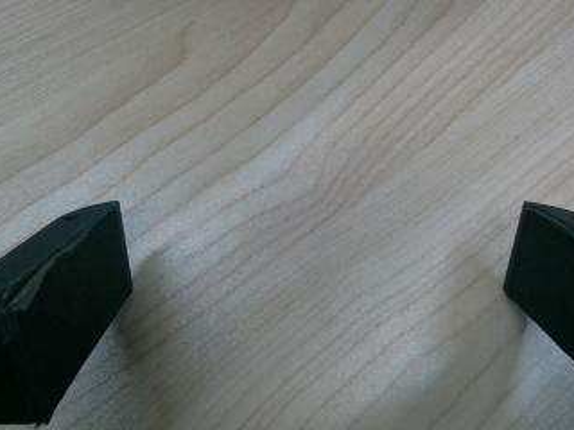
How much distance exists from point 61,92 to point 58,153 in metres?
0.02

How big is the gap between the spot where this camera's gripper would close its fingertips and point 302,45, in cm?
5.3

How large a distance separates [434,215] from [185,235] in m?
0.06

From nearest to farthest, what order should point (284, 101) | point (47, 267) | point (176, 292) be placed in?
1. point (47, 267)
2. point (176, 292)
3. point (284, 101)

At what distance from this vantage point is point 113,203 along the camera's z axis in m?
0.08

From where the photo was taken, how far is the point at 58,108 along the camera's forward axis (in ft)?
0.35

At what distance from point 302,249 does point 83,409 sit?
56mm

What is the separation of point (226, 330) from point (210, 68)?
7.4 centimetres

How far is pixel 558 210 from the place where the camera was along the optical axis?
0.248ft

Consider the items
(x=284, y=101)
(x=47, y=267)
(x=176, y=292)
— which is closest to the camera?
(x=47, y=267)

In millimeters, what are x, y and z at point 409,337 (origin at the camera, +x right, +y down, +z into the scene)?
(26, 26, 83)

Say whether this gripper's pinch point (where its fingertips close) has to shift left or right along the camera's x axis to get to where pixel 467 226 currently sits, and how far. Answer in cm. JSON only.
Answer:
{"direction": "right", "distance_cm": 3.4}

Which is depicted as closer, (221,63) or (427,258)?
(427,258)

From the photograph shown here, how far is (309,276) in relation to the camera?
0.09 meters

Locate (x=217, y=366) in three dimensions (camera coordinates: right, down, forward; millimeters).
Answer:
(-14, 31, 80)

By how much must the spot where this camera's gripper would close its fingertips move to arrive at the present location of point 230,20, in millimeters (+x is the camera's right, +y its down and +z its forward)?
(-27, -63, 9)

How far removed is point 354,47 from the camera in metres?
0.12

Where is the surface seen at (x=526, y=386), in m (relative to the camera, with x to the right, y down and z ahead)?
(0.049, 0.035, 0.079)

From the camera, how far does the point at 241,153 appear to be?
101mm

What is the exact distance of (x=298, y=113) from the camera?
0.11m

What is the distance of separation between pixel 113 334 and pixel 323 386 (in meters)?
0.05

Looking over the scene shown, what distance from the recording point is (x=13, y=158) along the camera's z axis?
0.10 meters

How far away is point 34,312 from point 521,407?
90mm

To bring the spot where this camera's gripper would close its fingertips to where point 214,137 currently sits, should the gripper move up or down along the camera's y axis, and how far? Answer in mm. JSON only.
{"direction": "up", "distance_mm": 23}

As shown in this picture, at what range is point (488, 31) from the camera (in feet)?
0.39

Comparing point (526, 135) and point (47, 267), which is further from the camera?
point (526, 135)

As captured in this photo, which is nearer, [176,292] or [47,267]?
[47,267]
